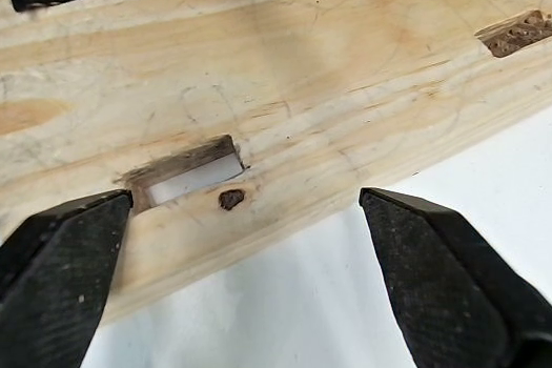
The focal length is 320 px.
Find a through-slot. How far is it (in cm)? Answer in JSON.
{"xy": [185, 170], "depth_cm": 11.3}
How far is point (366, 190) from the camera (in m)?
0.095
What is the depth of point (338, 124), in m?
0.120
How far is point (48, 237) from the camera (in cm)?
6.3
